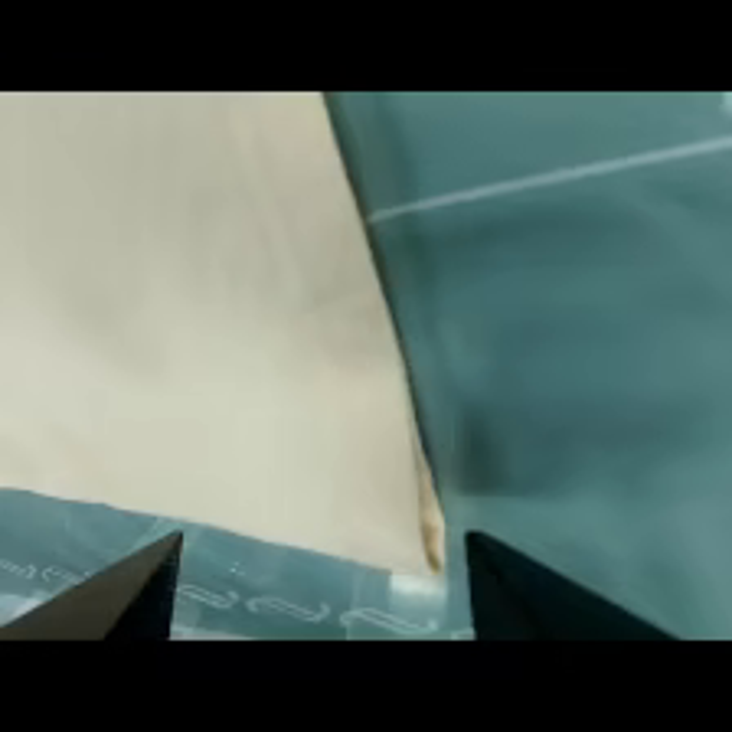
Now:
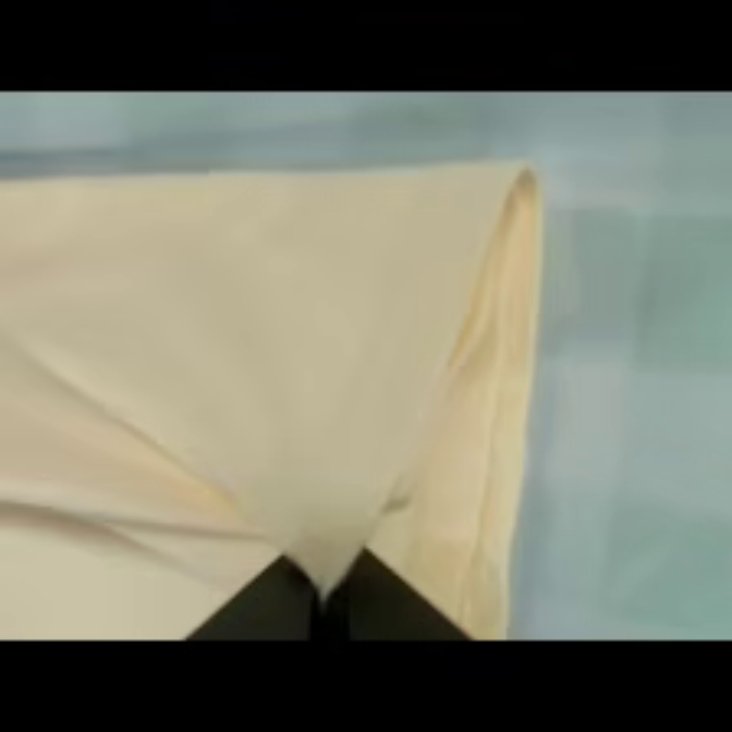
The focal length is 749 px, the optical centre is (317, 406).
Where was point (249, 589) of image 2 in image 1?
on the gripper
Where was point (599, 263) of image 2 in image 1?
out of view
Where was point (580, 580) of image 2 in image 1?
out of view
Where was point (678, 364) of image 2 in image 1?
out of view
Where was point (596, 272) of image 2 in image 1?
out of view
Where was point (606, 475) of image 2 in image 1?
out of view
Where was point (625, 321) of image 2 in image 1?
out of view
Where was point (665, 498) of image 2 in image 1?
out of view
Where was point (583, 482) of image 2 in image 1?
out of view
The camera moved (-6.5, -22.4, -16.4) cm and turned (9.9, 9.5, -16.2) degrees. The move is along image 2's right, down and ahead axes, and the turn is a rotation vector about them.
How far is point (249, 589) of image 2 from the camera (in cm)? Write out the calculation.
Same point in image 1: it moves with the camera, so can't triangulate
Depth by eye: about 15.3 cm
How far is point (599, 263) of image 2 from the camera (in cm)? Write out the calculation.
Same point in image 1: out of view, so can't triangulate
Depth by eye: about 20.6 cm
